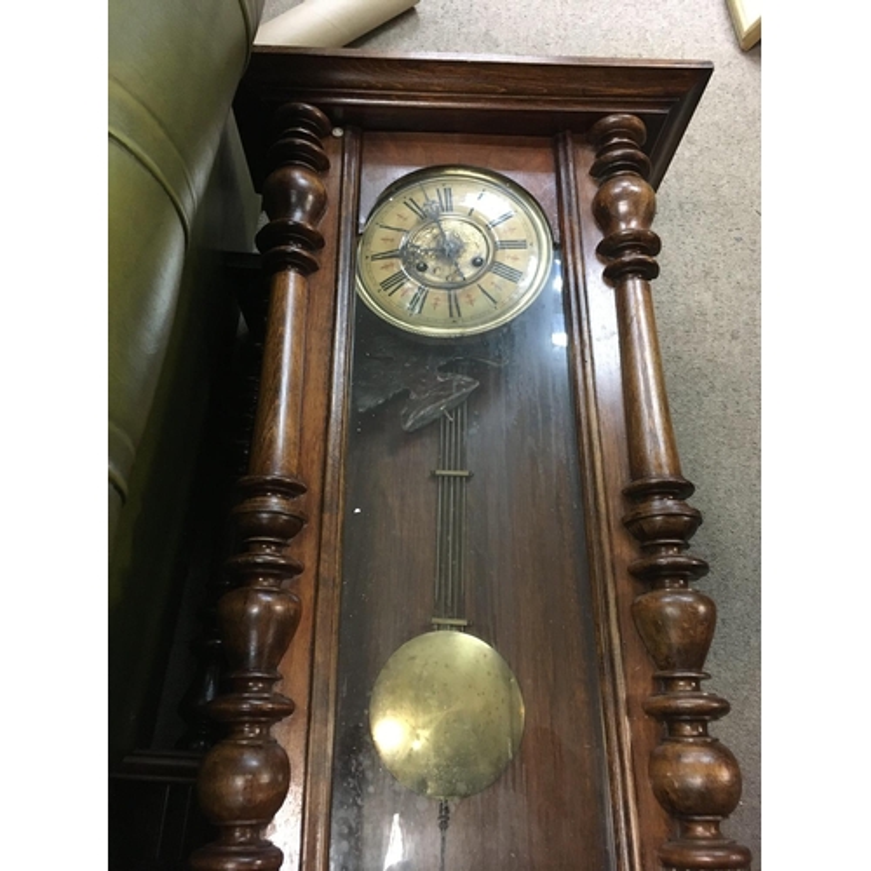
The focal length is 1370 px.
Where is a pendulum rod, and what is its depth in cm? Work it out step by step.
Pixel: (452, 521)
Opposite edges: (448, 627), (453, 408)
Apparent size = √((453 - 448)² + (627 - 408)²) = 219 px
True size ≈ 18.0 cm
Depth = focal length × true size / apparent size = 1370 × 18.0 / 219 = 112.6 cm
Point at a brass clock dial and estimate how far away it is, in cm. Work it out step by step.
Pixel: (453, 251)
Opposite edges: (357, 270), (549, 232)
Apparent size = √((549 - 357)² + (270 - 232)²) = 196 px
True size ≈ 17.2 cm
Depth = focal length × true size / apparent size = 1370 × 17.2 / 196 = 120.2 cm
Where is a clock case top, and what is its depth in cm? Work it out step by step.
Pixel: (467, 94)
Opposite edges: (237, 91), (697, 98)
Apparent size = √((697 - 237)² + (98 - 91)²) = 460 px
True size ≈ 41.3 cm
Depth = focal length × true size / apparent size = 1370 × 41.3 / 460 = 123.0 cm
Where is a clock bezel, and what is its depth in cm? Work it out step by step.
Pixel: (500, 314)
Opposite edges: (354, 276), (551, 229)
Apparent size = √((551 - 354)² + (276 - 229)²) = 203 px
True size ≈ 18.0 cm
Depth = focal length × true size / apparent size = 1370 × 18.0 / 203 = 121.5 cm
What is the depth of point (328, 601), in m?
1.069
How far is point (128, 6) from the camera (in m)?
0.985
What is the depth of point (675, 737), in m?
1.031
